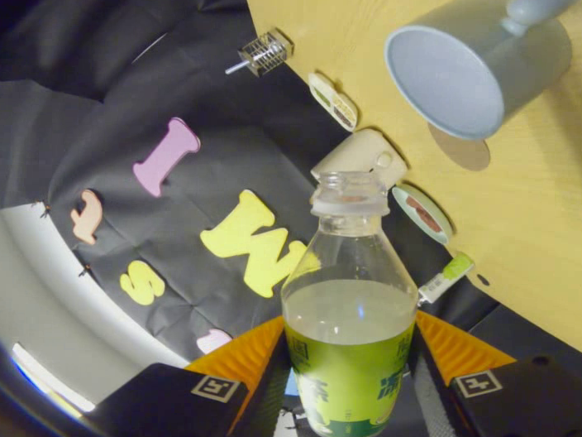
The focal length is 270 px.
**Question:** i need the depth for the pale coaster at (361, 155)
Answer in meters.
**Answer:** I'd say 0.467 meters.

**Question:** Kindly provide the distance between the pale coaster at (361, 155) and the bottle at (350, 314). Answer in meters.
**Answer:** Best guess: 0.431 meters.

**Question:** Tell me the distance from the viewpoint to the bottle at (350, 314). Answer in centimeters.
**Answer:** It's roughly 8.8 centimeters from the lens.

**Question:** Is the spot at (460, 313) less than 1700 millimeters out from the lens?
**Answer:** Yes.

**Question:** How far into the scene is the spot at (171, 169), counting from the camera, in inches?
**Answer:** Depth: 33.4 inches.

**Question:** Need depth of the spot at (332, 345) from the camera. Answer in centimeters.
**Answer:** Maybe 8.8 centimeters.

